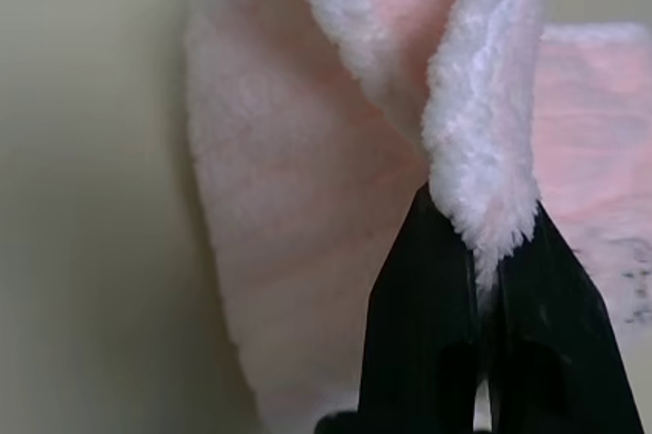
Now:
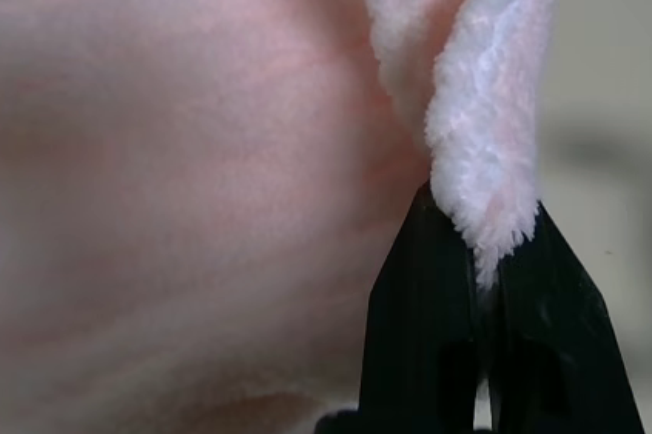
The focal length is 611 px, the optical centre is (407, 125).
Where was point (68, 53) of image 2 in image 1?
hidden
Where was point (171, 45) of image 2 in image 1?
hidden
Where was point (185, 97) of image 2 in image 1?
hidden
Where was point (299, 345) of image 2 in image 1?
hidden
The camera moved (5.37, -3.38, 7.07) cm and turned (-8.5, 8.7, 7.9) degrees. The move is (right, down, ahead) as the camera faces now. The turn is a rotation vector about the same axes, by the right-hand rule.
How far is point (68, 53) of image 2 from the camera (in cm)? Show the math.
In image 1: hidden, so can't triangulate
Depth ≈ 14.2 cm
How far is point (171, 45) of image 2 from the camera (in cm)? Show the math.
In image 1: hidden, so can't triangulate
Depth ≈ 15.2 cm
